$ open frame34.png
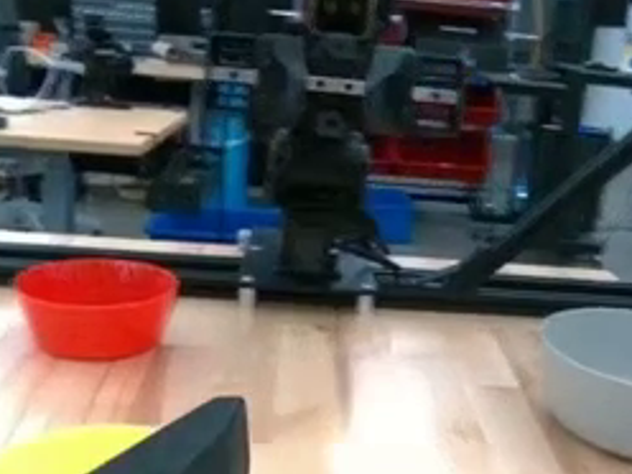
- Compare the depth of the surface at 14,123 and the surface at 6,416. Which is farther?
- The surface at 14,123.
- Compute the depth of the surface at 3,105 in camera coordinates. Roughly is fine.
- 2.48 m.
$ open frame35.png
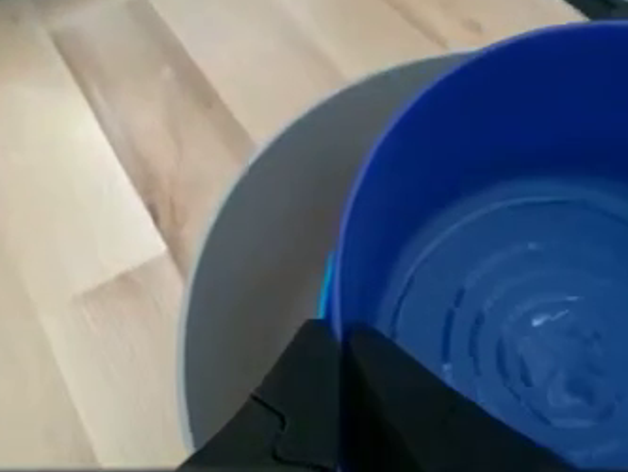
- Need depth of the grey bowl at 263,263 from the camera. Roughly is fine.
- 0.14 m.
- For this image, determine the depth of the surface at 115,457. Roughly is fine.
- 0.16 m.
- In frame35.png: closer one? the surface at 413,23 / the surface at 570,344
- The surface at 570,344.
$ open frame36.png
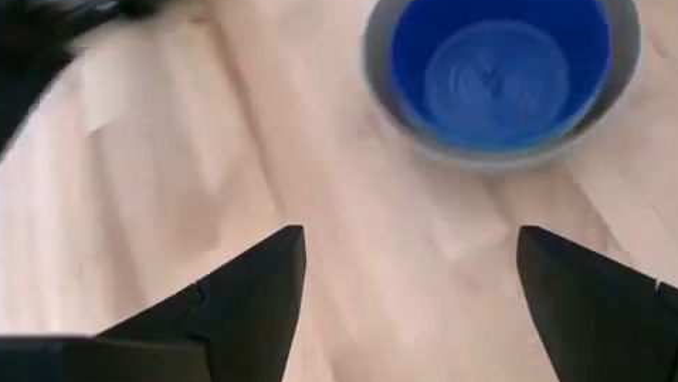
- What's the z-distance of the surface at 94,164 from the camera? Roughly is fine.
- 0.39 m.
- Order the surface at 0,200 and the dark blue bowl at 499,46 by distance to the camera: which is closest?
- The dark blue bowl at 499,46.
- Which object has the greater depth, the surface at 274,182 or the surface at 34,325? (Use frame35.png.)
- The surface at 34,325.
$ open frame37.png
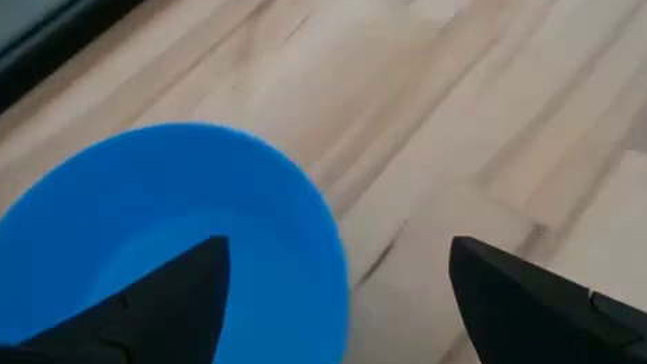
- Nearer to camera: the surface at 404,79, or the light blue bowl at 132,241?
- The light blue bowl at 132,241.
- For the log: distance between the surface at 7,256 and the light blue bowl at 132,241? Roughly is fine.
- 0.04 m.
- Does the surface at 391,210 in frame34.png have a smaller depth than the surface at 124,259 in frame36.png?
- No.
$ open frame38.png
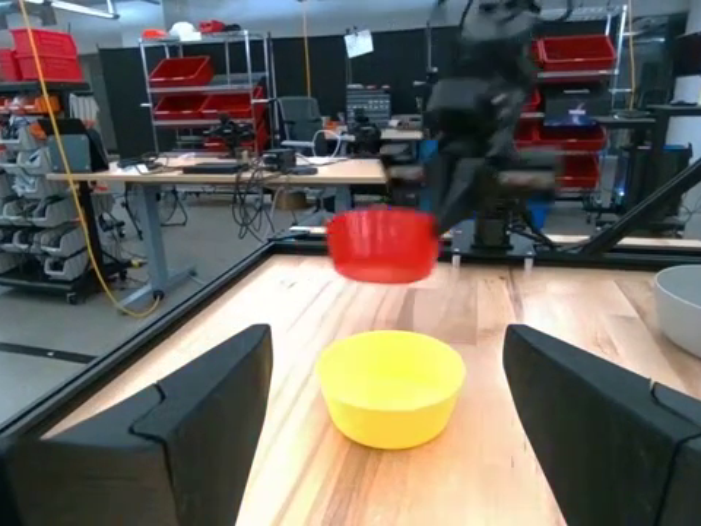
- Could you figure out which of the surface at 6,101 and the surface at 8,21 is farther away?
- The surface at 8,21.
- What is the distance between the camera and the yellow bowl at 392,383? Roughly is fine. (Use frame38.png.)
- 0.41 m.
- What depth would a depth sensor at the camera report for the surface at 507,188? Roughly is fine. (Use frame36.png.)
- 0.28 m.
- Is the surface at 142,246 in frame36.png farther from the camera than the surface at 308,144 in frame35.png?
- Yes.
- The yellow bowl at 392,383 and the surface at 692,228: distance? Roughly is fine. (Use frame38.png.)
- 3.94 m.
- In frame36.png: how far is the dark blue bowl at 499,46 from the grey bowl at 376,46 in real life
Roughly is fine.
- 0.08 m.
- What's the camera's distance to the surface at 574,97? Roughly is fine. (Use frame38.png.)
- 3.67 m.
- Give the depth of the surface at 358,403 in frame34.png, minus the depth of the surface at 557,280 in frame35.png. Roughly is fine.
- 0.42 m.
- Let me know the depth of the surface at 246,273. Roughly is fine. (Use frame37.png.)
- 0.17 m.
